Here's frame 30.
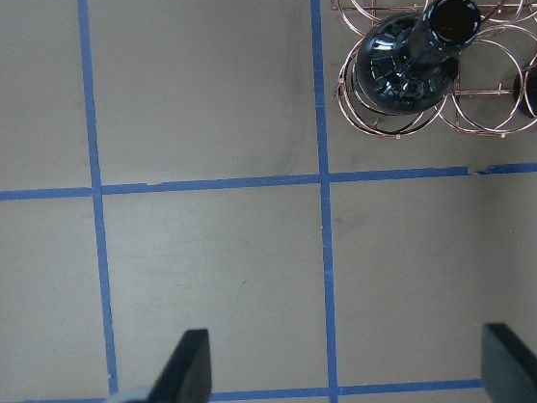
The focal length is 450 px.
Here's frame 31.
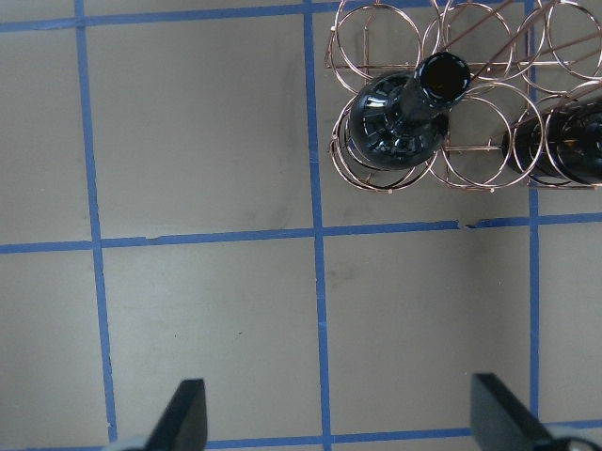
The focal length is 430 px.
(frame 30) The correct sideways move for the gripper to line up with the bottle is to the right.
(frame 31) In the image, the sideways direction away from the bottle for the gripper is left.
